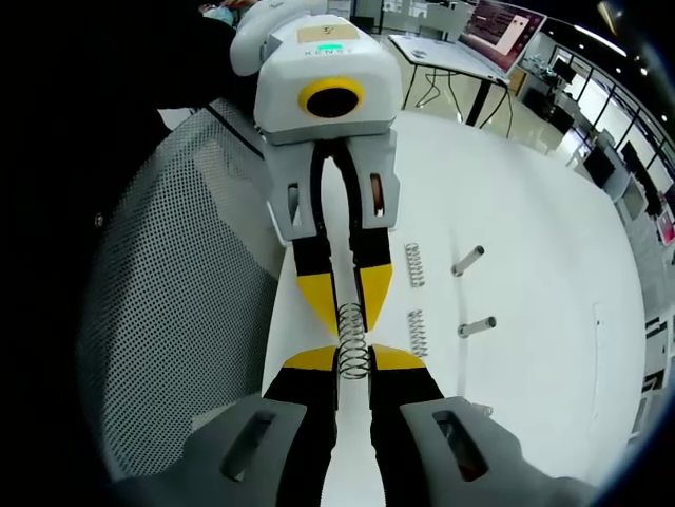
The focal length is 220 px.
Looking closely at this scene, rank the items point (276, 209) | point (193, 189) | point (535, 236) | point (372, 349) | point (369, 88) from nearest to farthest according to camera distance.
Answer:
point (369, 88)
point (372, 349)
point (276, 209)
point (193, 189)
point (535, 236)

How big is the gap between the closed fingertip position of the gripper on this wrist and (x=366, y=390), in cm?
10.7

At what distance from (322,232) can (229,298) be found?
0.150 m

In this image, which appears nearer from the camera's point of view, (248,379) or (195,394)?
(195,394)

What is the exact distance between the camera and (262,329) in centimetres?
25.3

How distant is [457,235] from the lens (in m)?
0.284

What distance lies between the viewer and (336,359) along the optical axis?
0.095 meters

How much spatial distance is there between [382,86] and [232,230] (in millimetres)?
208

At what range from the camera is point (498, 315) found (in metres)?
0.230

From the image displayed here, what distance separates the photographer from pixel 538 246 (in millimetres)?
281

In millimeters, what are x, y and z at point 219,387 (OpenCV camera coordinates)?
(-133, 144, 176)

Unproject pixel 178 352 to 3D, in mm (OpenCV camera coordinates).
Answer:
(-152, 92, 145)

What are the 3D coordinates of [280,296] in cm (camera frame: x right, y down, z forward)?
(-7.5, 5.1, 24.2)

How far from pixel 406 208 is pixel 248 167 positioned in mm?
215

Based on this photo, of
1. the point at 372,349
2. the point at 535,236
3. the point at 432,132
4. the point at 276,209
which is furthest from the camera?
the point at 432,132

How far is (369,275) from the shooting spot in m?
0.136

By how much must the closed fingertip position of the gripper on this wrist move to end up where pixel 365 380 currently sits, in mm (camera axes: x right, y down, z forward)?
(16, 70, 74)

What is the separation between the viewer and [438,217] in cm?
29.7

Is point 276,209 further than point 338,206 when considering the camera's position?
No

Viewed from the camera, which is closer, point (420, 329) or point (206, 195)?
point (206, 195)

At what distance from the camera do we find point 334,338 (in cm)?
22.1

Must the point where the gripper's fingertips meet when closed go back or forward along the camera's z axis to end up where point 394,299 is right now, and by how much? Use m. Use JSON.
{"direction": "forward", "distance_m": 0.116}

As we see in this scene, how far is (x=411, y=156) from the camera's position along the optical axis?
357 millimetres

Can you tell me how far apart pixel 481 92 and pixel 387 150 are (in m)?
0.773

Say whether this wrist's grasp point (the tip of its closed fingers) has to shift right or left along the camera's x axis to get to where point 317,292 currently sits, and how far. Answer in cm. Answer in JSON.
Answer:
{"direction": "left", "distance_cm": 2.1}

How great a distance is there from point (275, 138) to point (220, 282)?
0.163m

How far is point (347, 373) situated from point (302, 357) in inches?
1.44
